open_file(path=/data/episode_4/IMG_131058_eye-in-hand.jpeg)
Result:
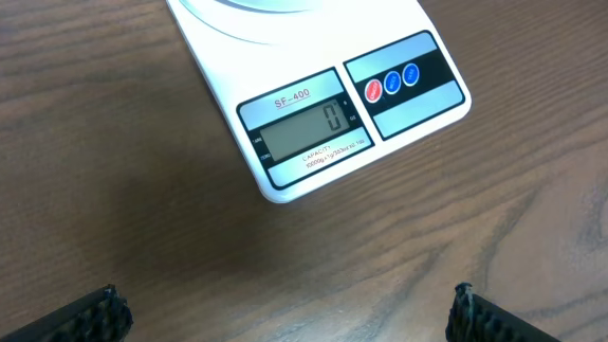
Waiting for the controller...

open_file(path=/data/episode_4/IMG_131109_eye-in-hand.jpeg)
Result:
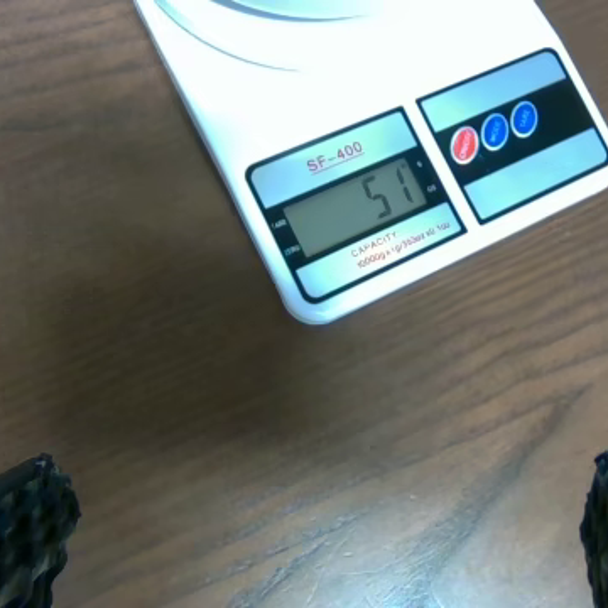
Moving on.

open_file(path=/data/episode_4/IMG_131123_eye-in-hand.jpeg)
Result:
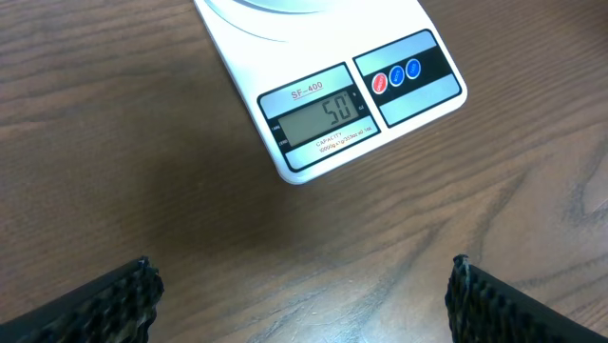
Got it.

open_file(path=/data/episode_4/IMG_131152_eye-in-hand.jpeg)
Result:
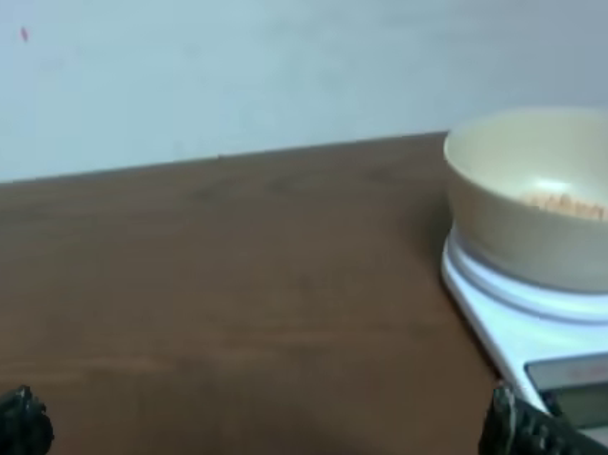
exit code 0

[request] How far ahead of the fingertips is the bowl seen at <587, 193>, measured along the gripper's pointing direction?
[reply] 266 mm
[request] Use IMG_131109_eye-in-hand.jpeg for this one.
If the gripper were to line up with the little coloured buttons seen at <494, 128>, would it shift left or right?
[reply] right
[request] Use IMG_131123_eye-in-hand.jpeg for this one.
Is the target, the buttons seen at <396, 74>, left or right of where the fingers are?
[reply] right
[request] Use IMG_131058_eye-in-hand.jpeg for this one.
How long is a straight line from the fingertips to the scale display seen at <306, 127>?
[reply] 128 mm
